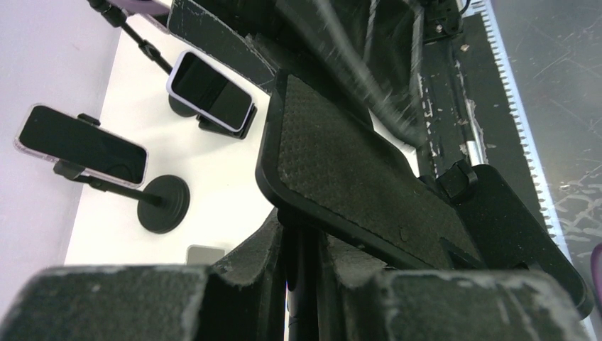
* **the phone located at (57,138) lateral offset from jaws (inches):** 12.2 left
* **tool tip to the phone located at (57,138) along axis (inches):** 7.7
